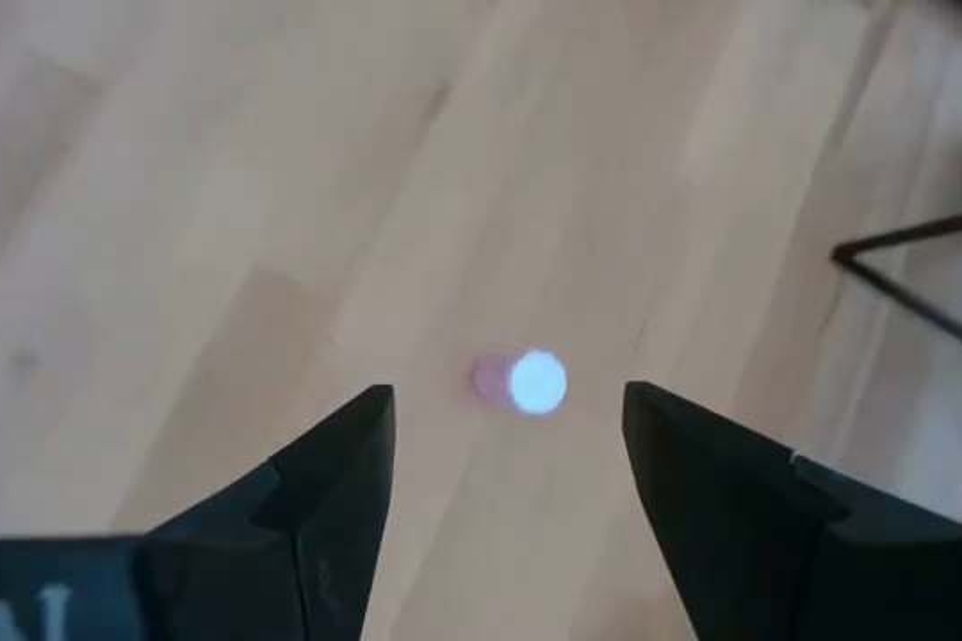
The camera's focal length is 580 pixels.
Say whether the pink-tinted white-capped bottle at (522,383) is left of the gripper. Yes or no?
No
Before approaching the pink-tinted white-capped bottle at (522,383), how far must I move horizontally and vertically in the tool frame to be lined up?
It's 1.7 centimeters to the right and 5.9 centimeters down.
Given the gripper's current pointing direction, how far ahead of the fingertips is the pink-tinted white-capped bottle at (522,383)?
12.6 centimeters more.
